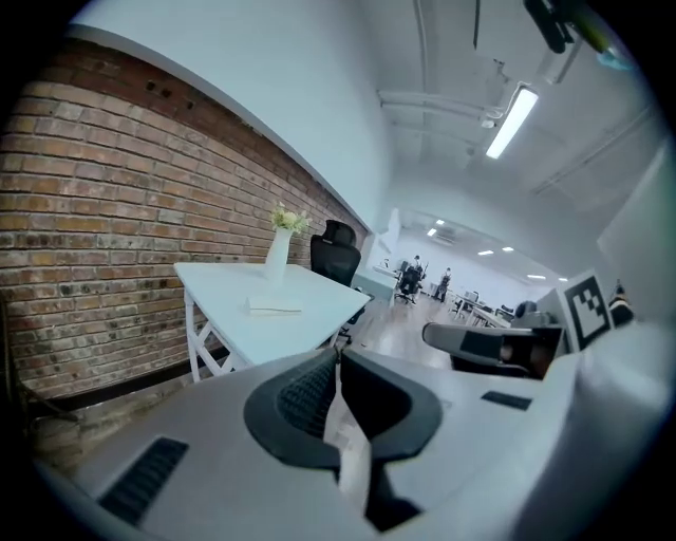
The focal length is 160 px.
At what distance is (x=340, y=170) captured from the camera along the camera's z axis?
1273 millimetres

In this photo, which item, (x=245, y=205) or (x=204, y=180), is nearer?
(x=204, y=180)

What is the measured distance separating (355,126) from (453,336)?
174.1 cm

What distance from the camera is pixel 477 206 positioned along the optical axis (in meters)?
2.409

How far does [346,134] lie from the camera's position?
3.708 feet

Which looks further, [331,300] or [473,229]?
[473,229]

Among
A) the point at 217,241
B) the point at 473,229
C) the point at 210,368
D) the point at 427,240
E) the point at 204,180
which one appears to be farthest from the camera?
the point at 427,240

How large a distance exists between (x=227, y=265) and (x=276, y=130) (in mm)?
712

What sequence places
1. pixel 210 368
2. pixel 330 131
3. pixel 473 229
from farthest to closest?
pixel 473 229, pixel 330 131, pixel 210 368

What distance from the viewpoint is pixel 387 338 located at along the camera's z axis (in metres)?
2.100

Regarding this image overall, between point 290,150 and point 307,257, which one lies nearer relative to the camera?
point 290,150

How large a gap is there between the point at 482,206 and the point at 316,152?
3.313 m

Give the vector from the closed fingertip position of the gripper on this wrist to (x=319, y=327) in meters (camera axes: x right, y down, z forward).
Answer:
(-0.064, 0.116, 0.343)

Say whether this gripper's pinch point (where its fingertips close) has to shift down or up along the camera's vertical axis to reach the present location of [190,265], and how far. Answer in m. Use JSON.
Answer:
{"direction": "up", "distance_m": 0.069}

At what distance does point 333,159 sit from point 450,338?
1.377 meters

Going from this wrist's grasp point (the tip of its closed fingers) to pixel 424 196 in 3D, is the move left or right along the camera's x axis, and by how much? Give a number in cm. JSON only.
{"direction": "right", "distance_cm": 169.2}

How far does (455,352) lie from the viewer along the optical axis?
0.373ft

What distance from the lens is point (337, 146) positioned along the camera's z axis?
1.092m

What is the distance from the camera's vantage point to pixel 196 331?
0.713 meters

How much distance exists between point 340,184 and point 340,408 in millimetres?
1821

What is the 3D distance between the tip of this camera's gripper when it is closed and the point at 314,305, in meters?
0.493

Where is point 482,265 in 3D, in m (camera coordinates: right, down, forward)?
(5.121, -0.138, 4.570)

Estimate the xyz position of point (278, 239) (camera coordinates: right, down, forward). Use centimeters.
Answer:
(-26.1, -13.2, 66.5)

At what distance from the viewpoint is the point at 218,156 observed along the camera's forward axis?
549 millimetres

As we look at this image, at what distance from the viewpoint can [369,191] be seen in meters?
2.082

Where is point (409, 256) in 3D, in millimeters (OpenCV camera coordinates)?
(2569, -486, 5503)

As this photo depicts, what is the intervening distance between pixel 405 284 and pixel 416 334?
2192 mm
